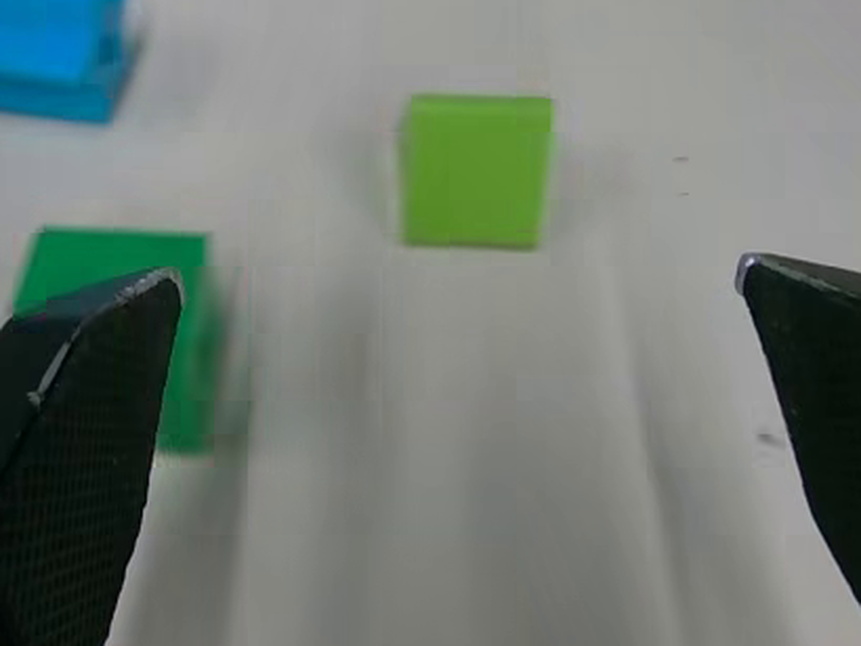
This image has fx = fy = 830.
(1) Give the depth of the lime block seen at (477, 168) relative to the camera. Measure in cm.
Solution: 17.5 cm
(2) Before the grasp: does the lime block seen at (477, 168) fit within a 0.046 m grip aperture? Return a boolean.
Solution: true
